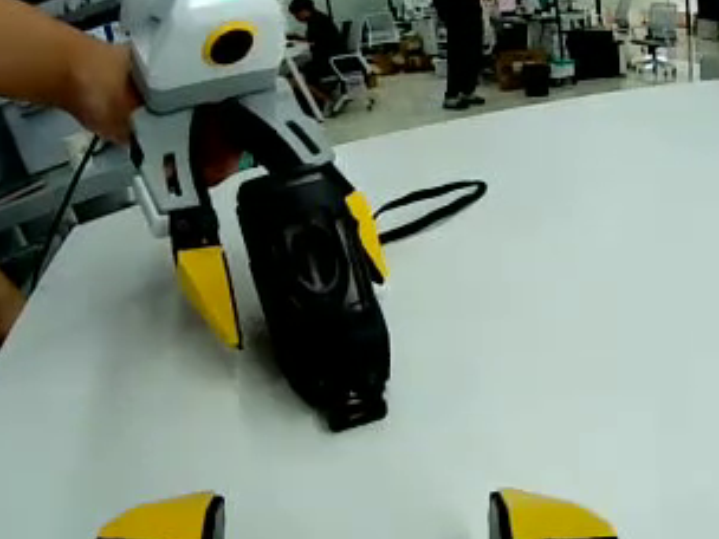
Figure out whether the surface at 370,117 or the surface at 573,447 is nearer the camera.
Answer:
The surface at 573,447.
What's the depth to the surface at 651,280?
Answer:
~23.4 cm.
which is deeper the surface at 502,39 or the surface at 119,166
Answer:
The surface at 502,39.
